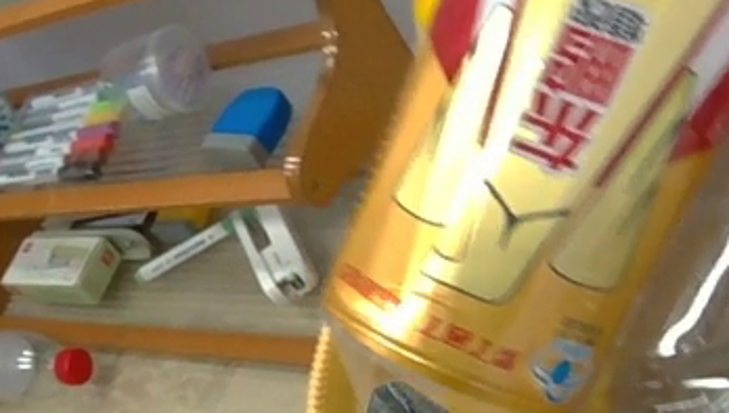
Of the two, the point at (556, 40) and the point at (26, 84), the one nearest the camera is the point at (556, 40).
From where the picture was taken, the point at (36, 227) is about 889 millimetres away.
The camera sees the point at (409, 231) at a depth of 199 millimetres.
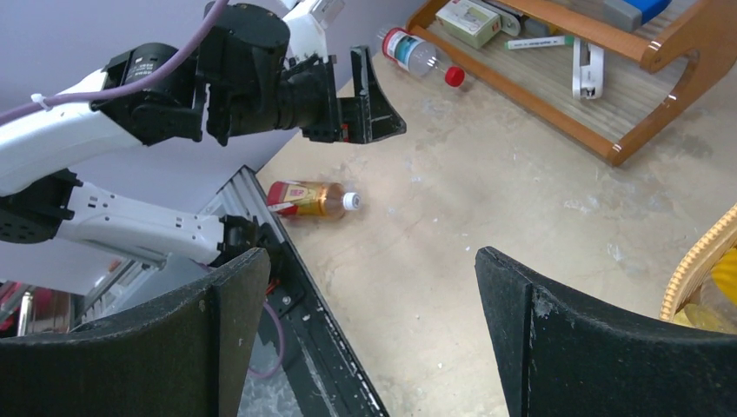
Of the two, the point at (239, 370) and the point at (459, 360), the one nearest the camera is the point at (239, 370).
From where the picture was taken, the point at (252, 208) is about 810 millimetres away.
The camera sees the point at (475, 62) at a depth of 643 millimetres.
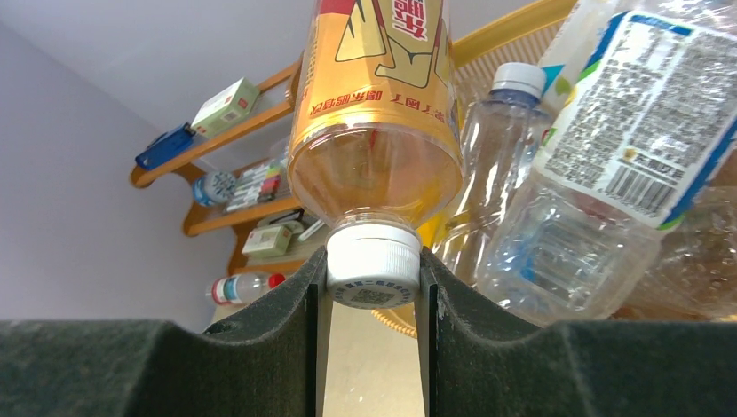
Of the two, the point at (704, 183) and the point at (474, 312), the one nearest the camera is the point at (474, 312).
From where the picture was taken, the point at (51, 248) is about 716 millimetres away.
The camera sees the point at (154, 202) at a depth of 876 millimetres.
